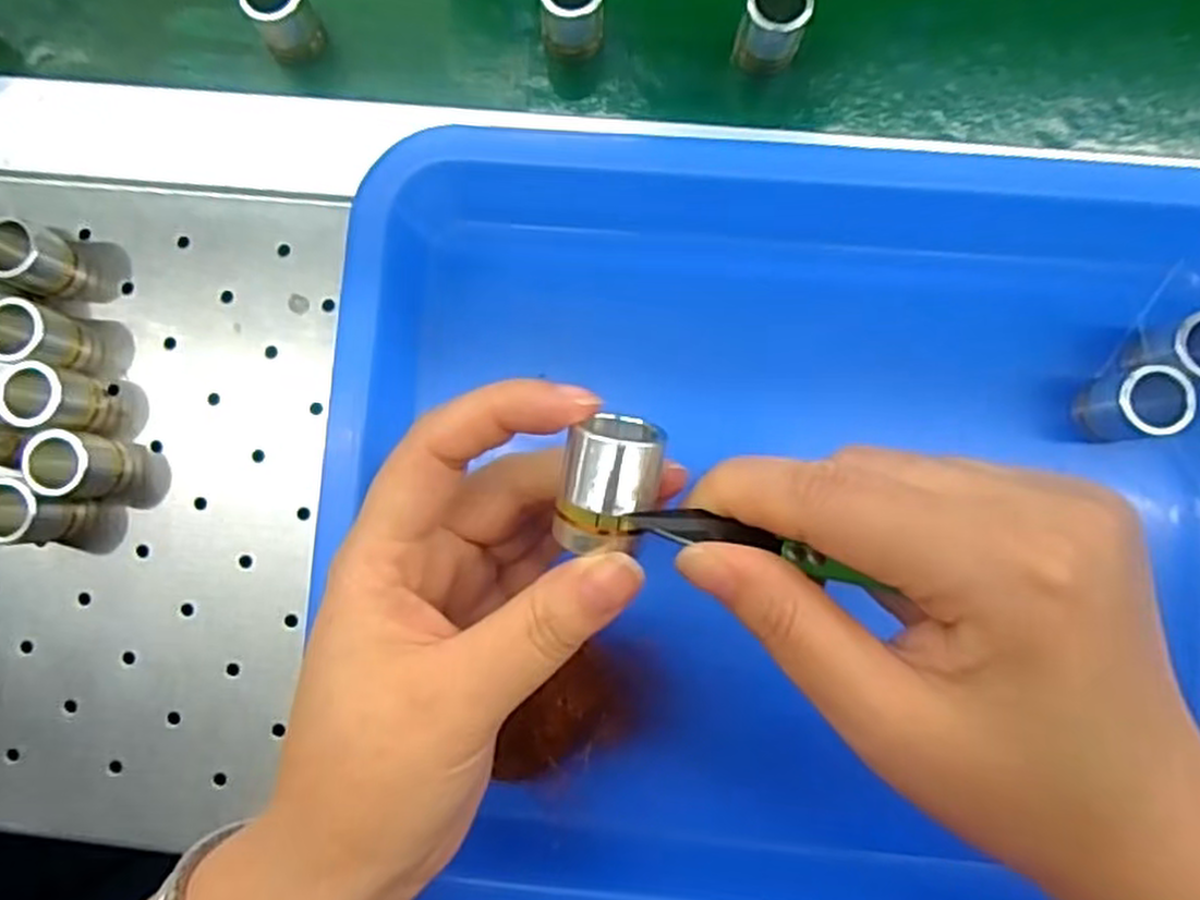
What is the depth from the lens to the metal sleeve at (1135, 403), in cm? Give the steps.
Edges: (1073, 406), (1198, 398)
Real size across the view ~ 4.2 cm
Apparent size = sqrt((1198 - 1073)**2 + (406 - 398)**2) = 125 px
Focal length ~ 830 px
Depth = focal length * real size / apparent size = 830 * 4.2 / 125 = 27.9 cm
